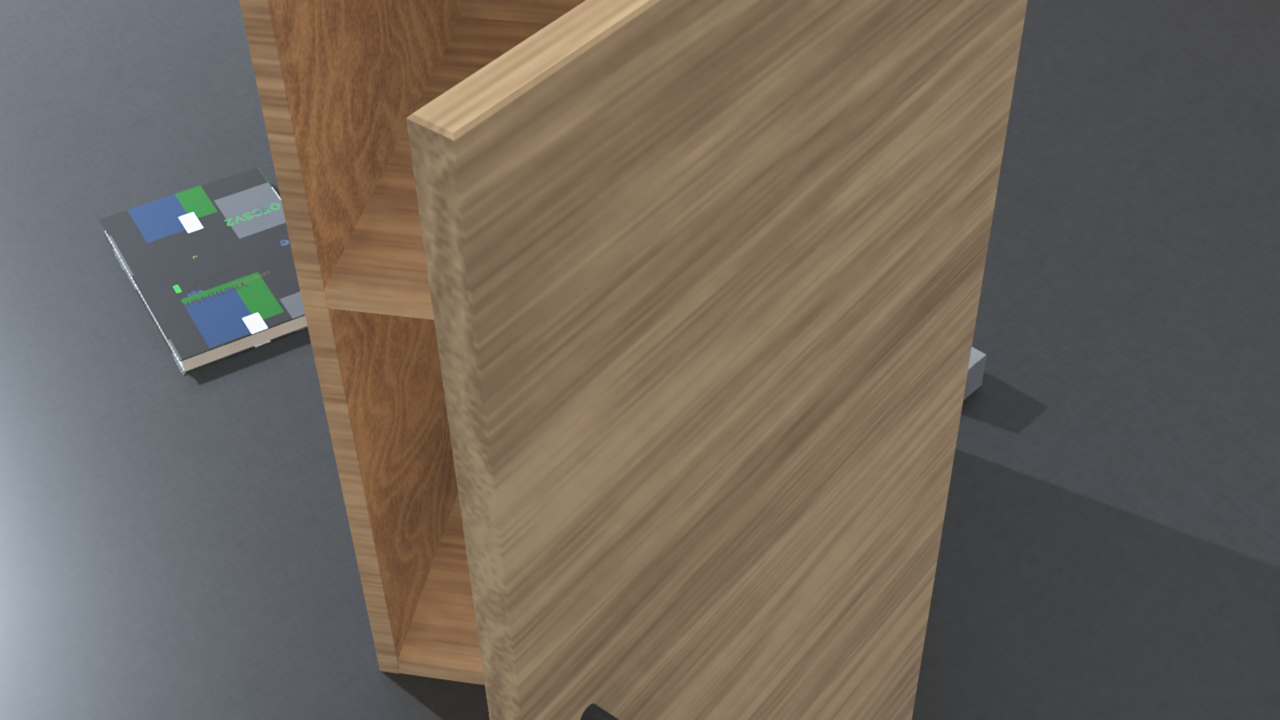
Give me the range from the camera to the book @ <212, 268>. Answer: 1179 millimeters.
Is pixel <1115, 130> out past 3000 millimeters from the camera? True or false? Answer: False.
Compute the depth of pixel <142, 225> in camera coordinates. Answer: 1219 millimeters.
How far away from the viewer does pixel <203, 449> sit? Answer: 1063 millimeters.
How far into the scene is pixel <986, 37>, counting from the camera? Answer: 550 millimeters.
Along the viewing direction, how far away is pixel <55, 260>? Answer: 1211 millimeters.
